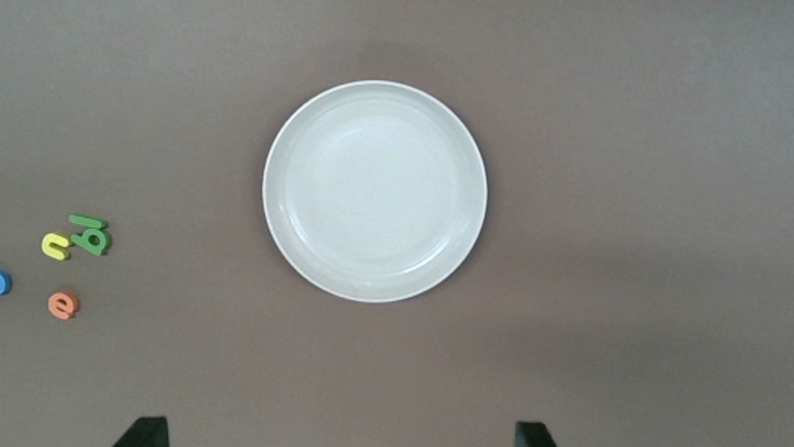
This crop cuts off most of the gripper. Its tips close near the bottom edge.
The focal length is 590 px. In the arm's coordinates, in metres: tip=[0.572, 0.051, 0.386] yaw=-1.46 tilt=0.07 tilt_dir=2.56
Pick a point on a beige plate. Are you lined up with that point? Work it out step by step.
Beige plate: pixel (375, 190)
Going straight down, the gripper lands at: (388, 214)
Offset right in the image: about -0.012 m
Offset up in the image: about 0.022 m
Image right, in the arm's axes = (cos(yaw), sin(yaw)) = (cos(-1.46), sin(-1.46)) = (0.111, -0.994)
Image up, in the arm's axes = (-sin(yaw), cos(yaw)) = (0.994, 0.111)
Move = offset right * image right + offset up * image up = -0.012 * (0.111, -0.994) + 0.022 * (0.994, 0.111) = (0.021, 0.014) m
New position = tip + move = (0.572, 0.051) + (0.021, 0.014) = (0.593, 0.065) m
Distance to move = sqrt(0.021^2 + 0.014^2) = 0.025 m
Lined up (within 0.02 m)? 0.025 >= 0.02, so no
